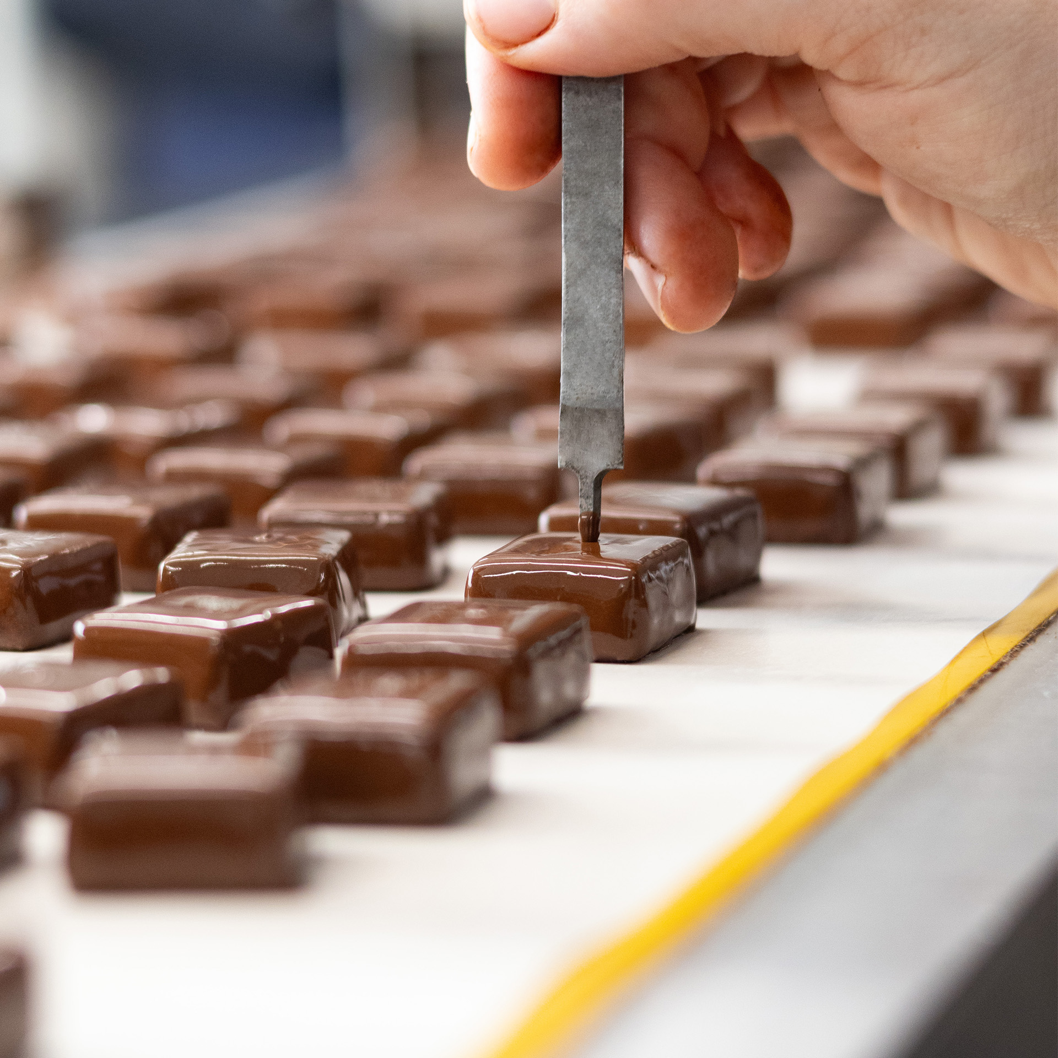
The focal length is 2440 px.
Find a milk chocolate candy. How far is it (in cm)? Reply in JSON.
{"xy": [385, 741], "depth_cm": 30.2}
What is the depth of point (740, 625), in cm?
40.2
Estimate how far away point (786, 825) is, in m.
0.297
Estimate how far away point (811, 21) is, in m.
0.386
